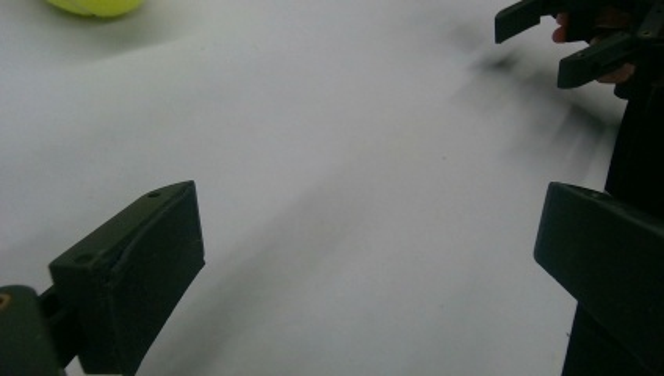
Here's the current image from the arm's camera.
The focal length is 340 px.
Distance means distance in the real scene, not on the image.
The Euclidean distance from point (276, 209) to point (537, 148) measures 22.2 cm.
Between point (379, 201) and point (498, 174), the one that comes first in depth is point (379, 201).
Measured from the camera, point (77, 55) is 16.6 cm away.
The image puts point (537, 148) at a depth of 26.9 cm.
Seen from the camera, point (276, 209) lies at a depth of 16.2 cm.
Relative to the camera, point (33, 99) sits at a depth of 14.8 cm.
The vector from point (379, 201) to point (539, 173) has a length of 14.6 cm.
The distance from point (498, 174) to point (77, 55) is 25.7 cm.
